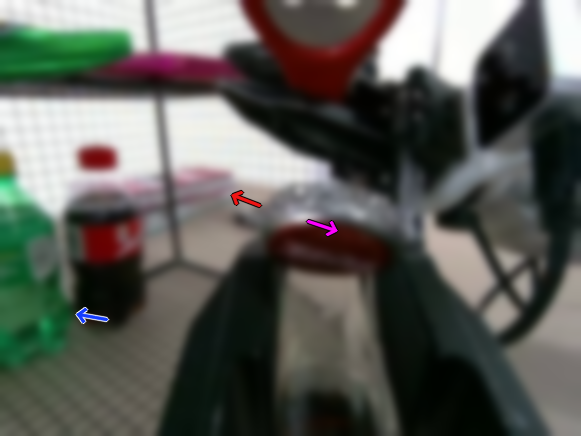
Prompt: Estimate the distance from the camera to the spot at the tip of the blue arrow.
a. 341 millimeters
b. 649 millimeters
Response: a

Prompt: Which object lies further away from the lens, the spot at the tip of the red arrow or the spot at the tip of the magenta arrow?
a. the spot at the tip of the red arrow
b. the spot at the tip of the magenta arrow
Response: a

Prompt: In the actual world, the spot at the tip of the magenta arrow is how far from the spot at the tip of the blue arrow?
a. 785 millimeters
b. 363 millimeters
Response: b

